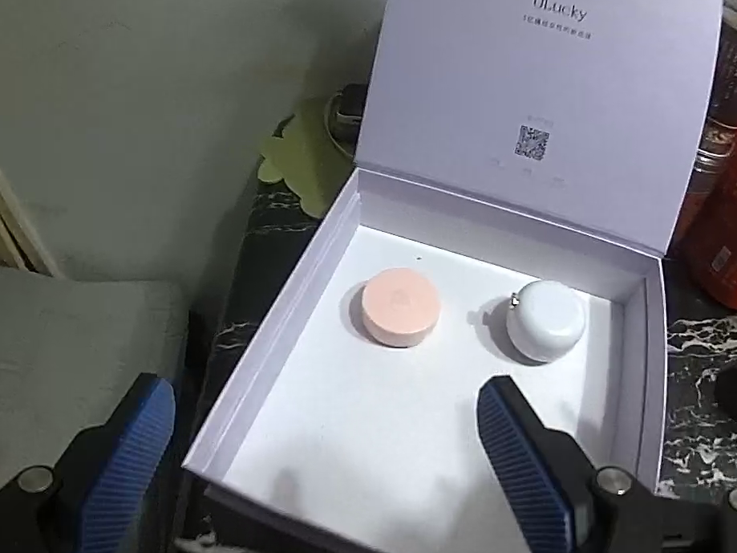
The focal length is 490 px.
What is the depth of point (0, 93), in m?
0.508
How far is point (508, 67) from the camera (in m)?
0.283
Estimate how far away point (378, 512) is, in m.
0.240
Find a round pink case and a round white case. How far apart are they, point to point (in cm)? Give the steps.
Round pink case: at (398, 306), depth ≈ 30.3 cm
Round white case: at (546, 322), depth ≈ 27.6 cm
Offset in the image plane ≈ 9.0 cm
Depth offset = 30.3 − 27.6 = 2.7 cm
Distance = √(offset in the image plane² + depth offset²) = √(9.0² + 2.7²) = 9.4 cm
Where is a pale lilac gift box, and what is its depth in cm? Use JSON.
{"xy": [256, 356], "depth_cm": 25.4}
